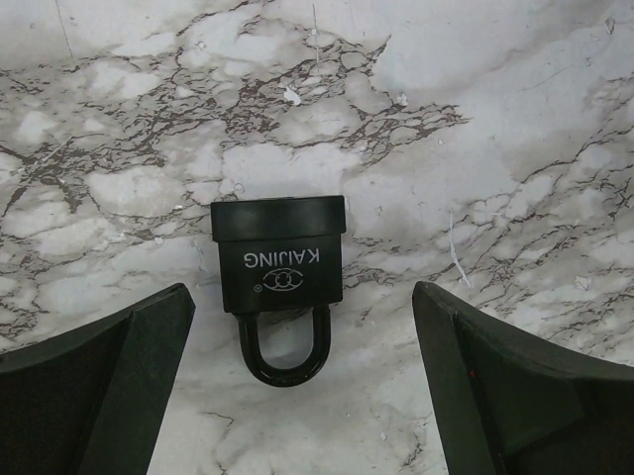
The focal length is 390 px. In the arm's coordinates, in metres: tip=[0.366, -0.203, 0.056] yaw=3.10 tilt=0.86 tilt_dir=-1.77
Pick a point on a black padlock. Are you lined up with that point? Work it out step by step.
Black padlock: at (280, 242)
Where the gripper would land if it went straight down: (296, 285)
Gap right in the picture ≈ -0.007 m
Gap up in the picture ≈ 0.019 m
Picture right, in the arm's axes = (cos(yaw), sin(yaw)) = (cos(3.10), sin(3.10)) = (-0.999, 0.042)
Picture up, in the arm's axes = (-sin(yaw), cos(yaw)) = (-0.042, -0.999)
Move = gap right × picture right + gap up × picture up = -0.007 × (-0.999, 0.042) + 0.019 × (-0.042, -0.999) = (0.006, -0.019) m
Target = tip + move = (0.366, -0.203) + (0.006, -0.019) = (0.372, -0.222) m
Length of the move = √(0.006² + (-0.019)²) = 0.01992 m
Lined up (within 0.02 m)? 0.01992 < 0.02, so yes
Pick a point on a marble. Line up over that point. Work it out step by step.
Marble: at (476, 121)
Where the gripper would land if it went straight down: (296, 285)
Gap right in the picture ≈ 0.098 m
Gap up in the picture ≈ 0.080 m
Picture right, in the arm's axes = (cos(yaw), sin(yaw)) = (cos(3.10), sin(3.10)) = (-0.999, 0.042)
Picture up, in the arm's axes = (-sin(yaw), cos(yaw)) = (-0.042, -0.999)
Move = gap right × picture right + gap up × picture up = 0.098 × (-0.999, 0.042) + 0.080 × (-0.042, -0.999) = (-0.101, -0.076) m
Target = tip + move = (0.366, -0.203) + (-0.101, -0.076) = (0.265, -0.279) m
Length of the move = √((-0.101)² + (-0.076)²) = 0.126 m
Lined up before the move (within 0.02 m)? 0.126 ≥ 0.02, so no
